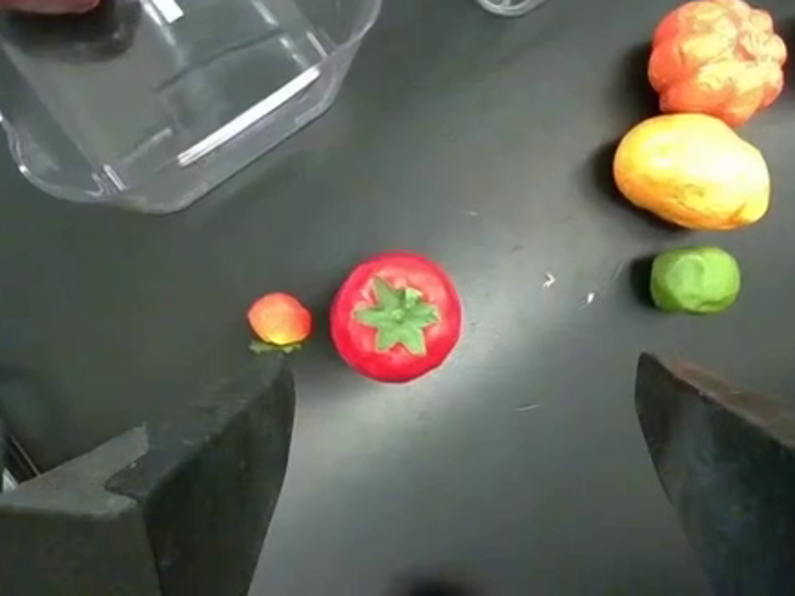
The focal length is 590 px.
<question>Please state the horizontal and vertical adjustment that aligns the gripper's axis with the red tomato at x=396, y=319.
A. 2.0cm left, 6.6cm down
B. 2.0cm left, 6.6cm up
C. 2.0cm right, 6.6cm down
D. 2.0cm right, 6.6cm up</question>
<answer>A</answer>
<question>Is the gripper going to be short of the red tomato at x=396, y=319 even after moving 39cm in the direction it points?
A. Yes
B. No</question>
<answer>B</answer>
